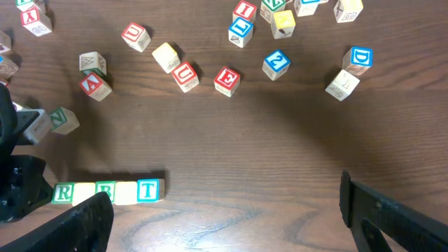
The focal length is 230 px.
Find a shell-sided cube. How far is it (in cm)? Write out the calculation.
Location: (94, 85)
Edge pixels: (87, 94), (102, 80)
Apparent size = √((102 - 87)² + (94 - 80)²) = 21 px
True size ≈ 3.2 cm
Distance = focal length · true size / apparent size = 230 · 3.2 / 21 = 35.0 cm
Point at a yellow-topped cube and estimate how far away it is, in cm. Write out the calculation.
Location: (282, 25)
Edge pixels: (272, 26), (294, 22)
Apparent size = √((294 - 272)² + (26 - 22)²) = 22 px
True size ≈ 3.6 cm
Distance = focal length · true size / apparent size = 230 · 3.6 / 22 = 37.6 cm
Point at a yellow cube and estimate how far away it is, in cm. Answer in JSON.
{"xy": [85, 188], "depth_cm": 31.3}
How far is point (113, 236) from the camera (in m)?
0.326
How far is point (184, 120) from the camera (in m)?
0.362
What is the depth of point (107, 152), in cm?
35.6
